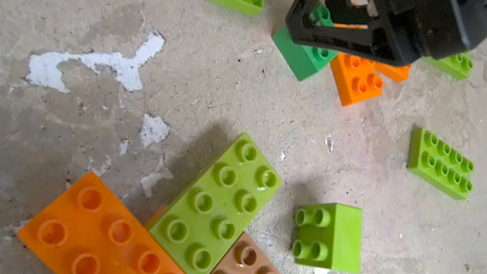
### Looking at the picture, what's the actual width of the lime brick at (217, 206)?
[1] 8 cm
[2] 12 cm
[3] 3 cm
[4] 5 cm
3

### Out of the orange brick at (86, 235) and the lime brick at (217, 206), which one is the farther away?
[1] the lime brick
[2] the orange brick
1

